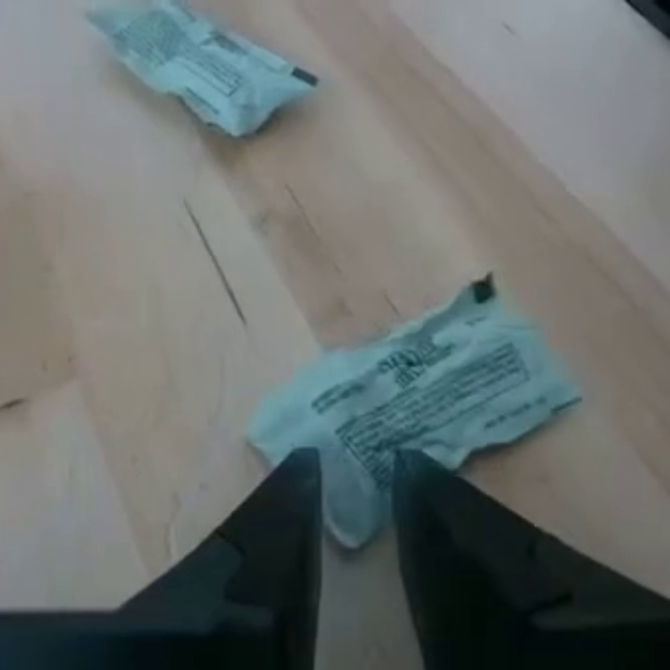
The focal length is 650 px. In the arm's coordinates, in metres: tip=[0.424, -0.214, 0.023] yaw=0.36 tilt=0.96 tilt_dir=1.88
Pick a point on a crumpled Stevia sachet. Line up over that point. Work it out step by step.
Crumpled Stevia sachet: at (417, 399)
Where the gripper would land: (357, 485)
Error right in the image ≈ 0.011 m
Error up in the image ≈ 0.016 m
Image right, in the arm's axes = (cos(yaw), sin(yaw)) = (cos(0.36), sin(0.36)) = (0.936, 0.352)
Image up, in the arm's axes = (-sin(yaw), cos(yaw)) = (-0.352, 0.936)
Move = error right · image right + error up · image up = 0.011 · (0.936, 0.352) + 0.016 · (-0.352, 0.936) = (0.005, 0.019) m
Target = tip + move = (0.424, -0.214) + (0.005, 0.019) = (0.429, -0.195) m
Distance to move = √(0.005² + 0.019²) = 0.01965 m
Already lined up (within 0.02 m)? 0.01965 < 0.02, so yes
